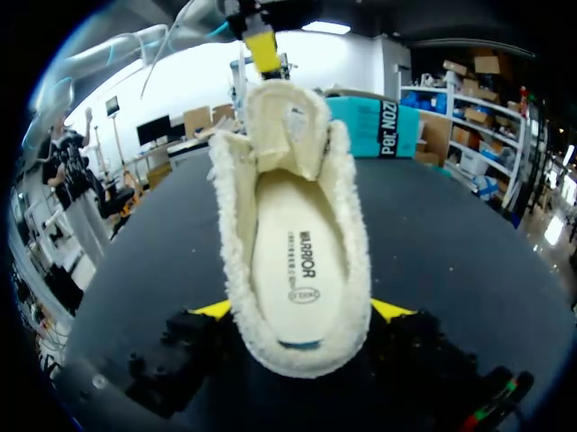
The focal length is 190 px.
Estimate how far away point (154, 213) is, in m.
0.246
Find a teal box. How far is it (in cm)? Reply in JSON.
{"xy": [383, 126], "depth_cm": 36.4}
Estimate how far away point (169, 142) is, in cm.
214.8
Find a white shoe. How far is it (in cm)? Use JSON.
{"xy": [321, 326], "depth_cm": 8.3}
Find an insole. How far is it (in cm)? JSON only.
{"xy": [293, 308], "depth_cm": 9.4}
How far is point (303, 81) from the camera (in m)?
2.451
